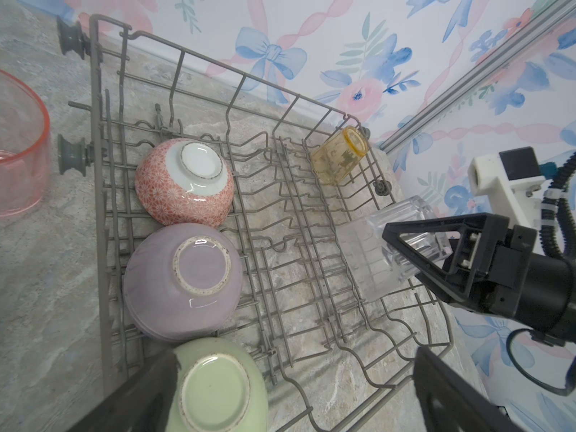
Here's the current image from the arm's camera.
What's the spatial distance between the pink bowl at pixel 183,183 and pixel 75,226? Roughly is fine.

Around 108 millimeters

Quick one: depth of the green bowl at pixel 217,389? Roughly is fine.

Around 177 millimeters

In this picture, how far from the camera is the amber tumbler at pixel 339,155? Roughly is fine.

Around 460 millimeters

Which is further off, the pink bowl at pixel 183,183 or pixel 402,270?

The pink bowl at pixel 183,183

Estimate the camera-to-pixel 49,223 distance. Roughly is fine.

Around 234 millimeters

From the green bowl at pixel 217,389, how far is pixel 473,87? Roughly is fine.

Around 843 millimeters

